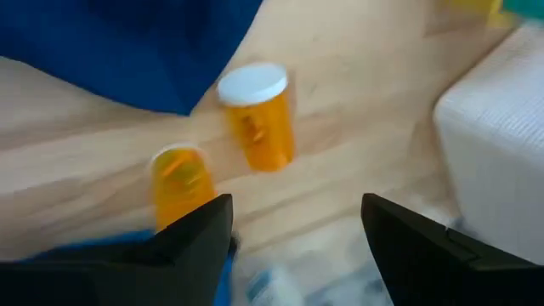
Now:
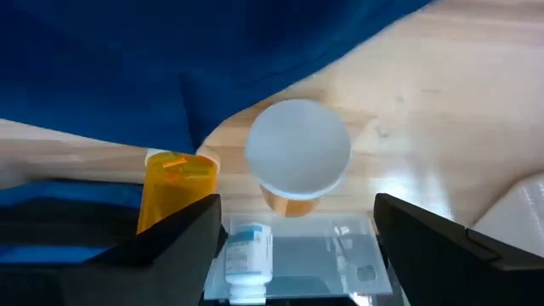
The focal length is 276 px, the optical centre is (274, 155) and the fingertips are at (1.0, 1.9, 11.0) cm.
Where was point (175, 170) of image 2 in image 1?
[176, 178]
